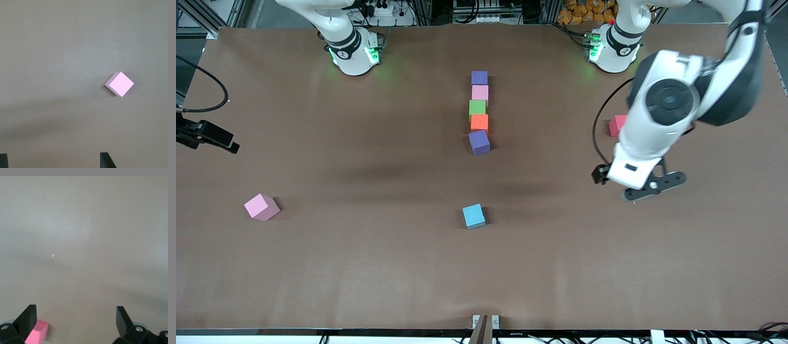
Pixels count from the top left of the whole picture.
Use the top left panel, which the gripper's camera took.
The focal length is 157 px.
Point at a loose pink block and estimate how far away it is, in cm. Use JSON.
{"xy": [120, 84], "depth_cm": 51.2}
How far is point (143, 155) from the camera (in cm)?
60.2
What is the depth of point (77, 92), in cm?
58.2
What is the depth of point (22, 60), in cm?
57.6
